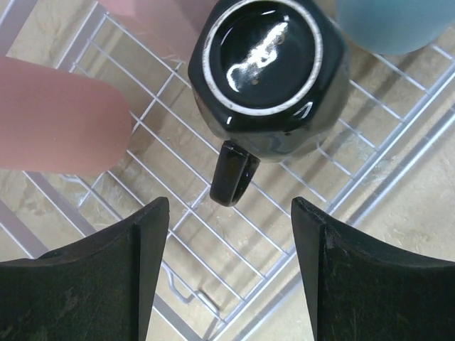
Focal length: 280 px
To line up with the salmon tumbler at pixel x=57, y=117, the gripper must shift left.
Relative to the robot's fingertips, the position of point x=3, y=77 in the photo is higher.
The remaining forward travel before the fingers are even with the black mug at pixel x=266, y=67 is 22 mm.
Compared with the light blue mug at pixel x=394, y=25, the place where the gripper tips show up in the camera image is lower.
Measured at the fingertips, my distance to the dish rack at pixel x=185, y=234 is 151 mm.
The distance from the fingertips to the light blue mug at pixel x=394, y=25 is 146 mm.
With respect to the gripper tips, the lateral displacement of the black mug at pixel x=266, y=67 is 15 mm right.
